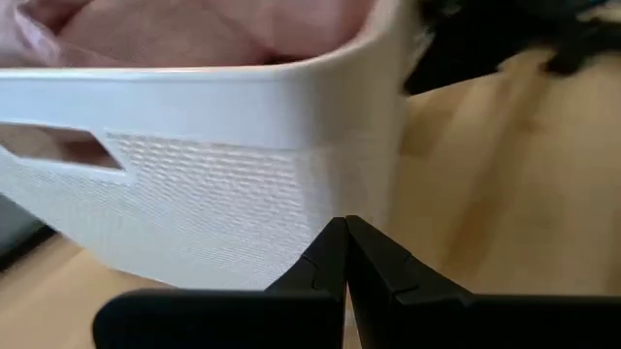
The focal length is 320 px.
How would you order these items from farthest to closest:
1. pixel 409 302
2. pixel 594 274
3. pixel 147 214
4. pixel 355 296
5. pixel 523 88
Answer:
pixel 523 88 > pixel 594 274 > pixel 147 214 > pixel 355 296 > pixel 409 302

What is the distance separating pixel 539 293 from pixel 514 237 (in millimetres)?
51

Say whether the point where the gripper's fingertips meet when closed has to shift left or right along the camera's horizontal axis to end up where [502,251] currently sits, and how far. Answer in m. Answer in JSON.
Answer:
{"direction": "right", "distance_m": 0.152}

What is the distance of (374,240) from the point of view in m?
0.084

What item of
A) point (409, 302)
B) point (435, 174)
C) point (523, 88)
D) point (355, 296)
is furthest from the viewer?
point (523, 88)

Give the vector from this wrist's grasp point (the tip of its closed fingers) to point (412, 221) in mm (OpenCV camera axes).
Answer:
(86, 23, 192)

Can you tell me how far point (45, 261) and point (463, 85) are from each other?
0.577 m

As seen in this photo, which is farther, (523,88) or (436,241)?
(523,88)

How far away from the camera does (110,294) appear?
293mm

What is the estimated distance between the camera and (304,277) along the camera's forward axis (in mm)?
64

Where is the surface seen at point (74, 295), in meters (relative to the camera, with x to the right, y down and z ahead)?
(-0.229, 0.113, 0.298)

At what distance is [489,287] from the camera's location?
0.246 meters

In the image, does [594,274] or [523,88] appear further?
[523,88]

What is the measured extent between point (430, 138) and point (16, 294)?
18.72 inches

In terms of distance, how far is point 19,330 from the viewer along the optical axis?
0.281 m

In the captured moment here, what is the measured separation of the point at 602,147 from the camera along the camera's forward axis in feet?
1.115

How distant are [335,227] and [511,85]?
0.479 metres

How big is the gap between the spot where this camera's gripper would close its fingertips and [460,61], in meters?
0.231

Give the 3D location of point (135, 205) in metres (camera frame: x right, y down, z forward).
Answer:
(-0.107, 0.017, 0.188)

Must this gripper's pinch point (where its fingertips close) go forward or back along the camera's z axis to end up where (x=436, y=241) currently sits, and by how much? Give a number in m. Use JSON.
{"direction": "forward", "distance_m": 0.173}

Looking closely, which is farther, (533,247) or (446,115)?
(446,115)

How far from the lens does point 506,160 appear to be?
1.130 feet

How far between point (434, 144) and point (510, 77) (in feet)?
0.685

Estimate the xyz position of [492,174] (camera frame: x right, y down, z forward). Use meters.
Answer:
(0.191, -0.004, 0.333)

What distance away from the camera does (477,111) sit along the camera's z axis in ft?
1.372

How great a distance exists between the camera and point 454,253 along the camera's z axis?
0.272m

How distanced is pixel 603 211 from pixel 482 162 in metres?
0.110
